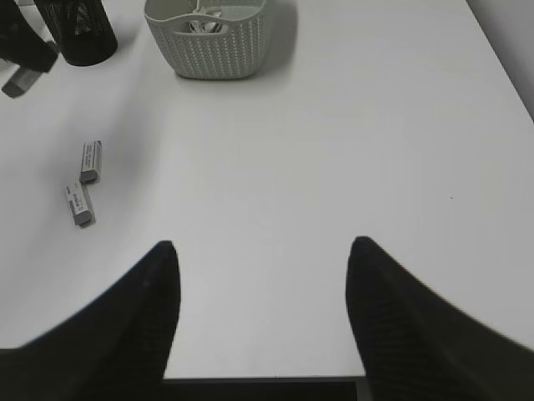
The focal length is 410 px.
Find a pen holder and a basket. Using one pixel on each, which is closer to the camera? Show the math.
Pen holder: pixel (78, 24), depth ≈ 54.2 cm
Basket: pixel (230, 53), depth ≈ 49.0 cm
Depths: 49.0 < 54.2
Answer: basket
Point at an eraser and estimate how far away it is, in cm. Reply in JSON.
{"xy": [92, 162], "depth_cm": 44.6}
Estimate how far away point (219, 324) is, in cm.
33.6
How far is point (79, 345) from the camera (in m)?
0.070
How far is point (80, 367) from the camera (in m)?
0.063
